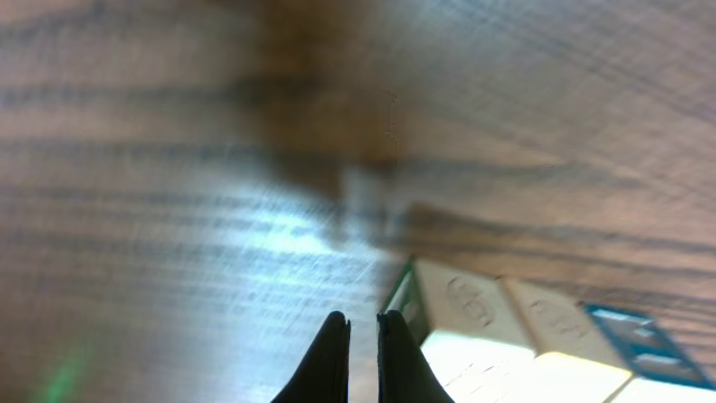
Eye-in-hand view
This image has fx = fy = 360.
Give me the depth of the point at x=646, y=142. Reply in plain English.
In this image, the depth of the point at x=646, y=142 is roughly 9.7 centimetres.
How far back from the lens is the point at x=289, y=80? Reply in plain English.
The camera sees the point at x=289, y=80 at a depth of 8.6 centimetres.
Which one is closer up, the point at x=326, y=298 or the point at x=615, y=88? Reply in plain English.
Comparing the point at x=326, y=298 and the point at x=615, y=88, the smaller distance from the camera belongs to the point at x=615, y=88.
What's the range from the camera to the point at x=106, y=216? Reply in plain English.
The distance from the camera to the point at x=106, y=216 comes out to 10.2 centimetres.
What depth does the camera see the point at x=49, y=183 at? Reply in plain English.
Measured from the camera, the point at x=49, y=183 is 9.6 centimetres away.
Tell me the distance from the viewpoint to the point at x=477, y=212. Reply in plain English.
The distance from the camera to the point at x=477, y=212 is 10.6 centimetres.
If I drew a straight line from the point at x=477, y=212 to the point at x=49, y=183, how long would it be? Reply in plain English.
Between the point at x=477, y=212 and the point at x=49, y=183, the distance is 11.8 centimetres.
How far is the point at x=289, y=80 to the point at x=106, y=216? Reply in plain English.
The segment joining the point at x=289, y=80 and the point at x=106, y=216 has a length of 6.6 centimetres.
